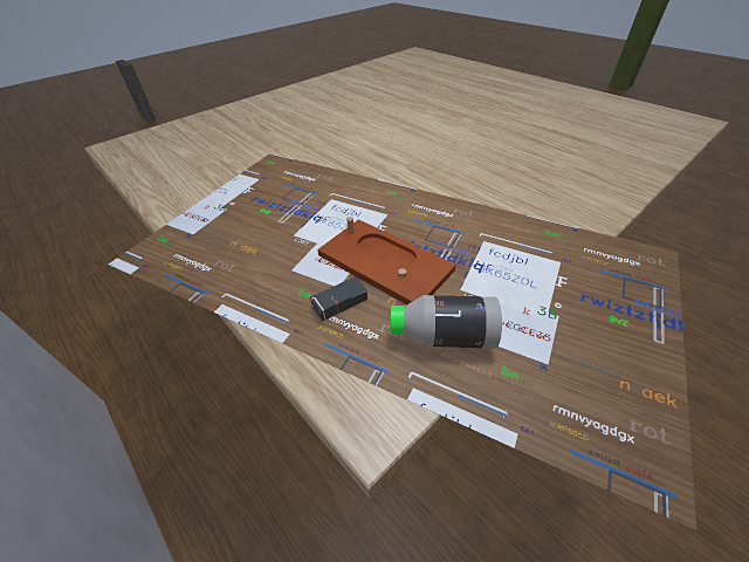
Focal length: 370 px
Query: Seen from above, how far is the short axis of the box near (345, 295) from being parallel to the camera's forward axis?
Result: 32 deg
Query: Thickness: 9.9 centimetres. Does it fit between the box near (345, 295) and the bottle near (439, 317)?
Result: No
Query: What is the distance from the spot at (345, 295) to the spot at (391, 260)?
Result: 9.4 centimetres
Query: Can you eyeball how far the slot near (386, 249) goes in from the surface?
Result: 0.7 centimetres
